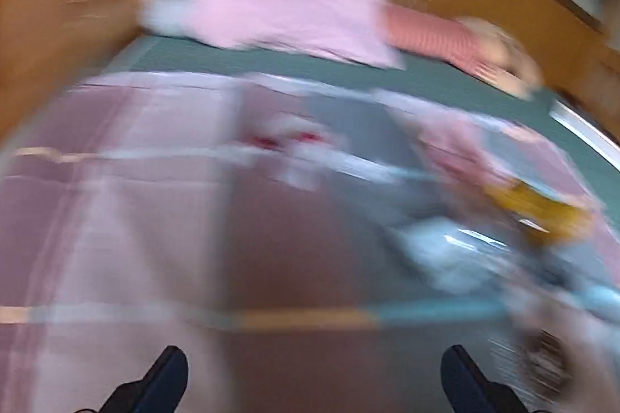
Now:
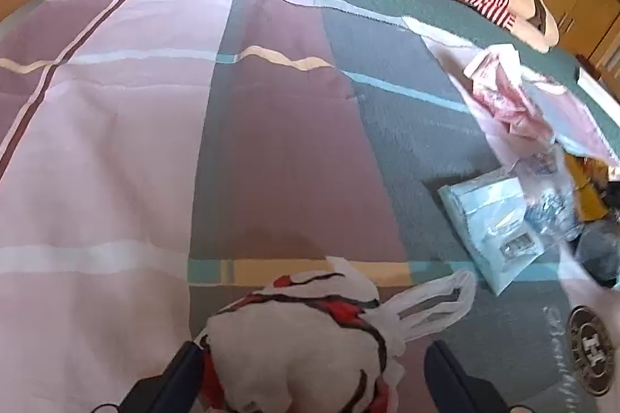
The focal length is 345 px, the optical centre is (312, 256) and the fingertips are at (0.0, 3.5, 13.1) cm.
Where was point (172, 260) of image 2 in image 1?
[202, 314]
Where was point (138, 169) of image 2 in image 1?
[169, 247]
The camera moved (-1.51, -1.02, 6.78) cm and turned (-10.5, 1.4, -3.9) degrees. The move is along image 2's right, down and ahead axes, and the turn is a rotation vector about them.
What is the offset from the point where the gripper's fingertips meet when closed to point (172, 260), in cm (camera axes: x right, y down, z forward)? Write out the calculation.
In image 1: (202, 314)
Lens distortion: too large to triangulate
Depth by eye ≈ 15.9 cm
Right of the camera ≈ -6.9 cm
Down from the camera ≈ 0.2 cm
From the fingertips = (right, down, depth) - fingertips = (-6.9, 0.2, 15.9) - (0.0, 3.5, 13.1) = (-6.9, -3.3, 2.8) cm
Between the fingers? no
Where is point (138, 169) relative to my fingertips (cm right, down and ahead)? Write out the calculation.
In image 1: (169, 247)
Lens distortion: too large to triangulate
Depth by eye ≈ 17.9 cm
Right of the camera ≈ -10.2 cm
Down from the camera ≈ -5.1 cm
From the fingertips = (right, down, depth) - fingertips = (-10.2, -5.1, 17.9) - (0.0, 3.5, 13.1) = (-10.2, -8.6, 4.8) cm
Between the fingers? no
